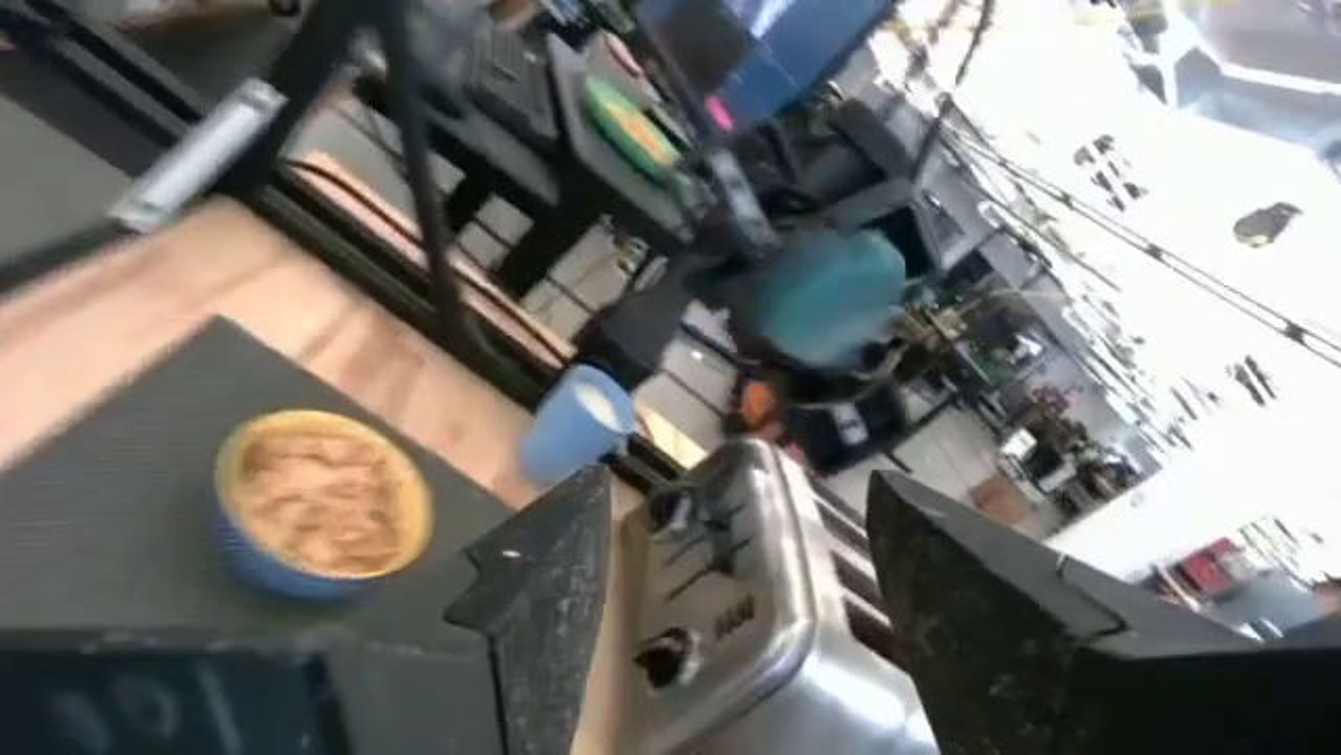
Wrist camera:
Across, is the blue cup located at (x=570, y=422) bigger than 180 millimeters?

no

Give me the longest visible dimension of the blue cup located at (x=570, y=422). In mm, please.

127 millimeters

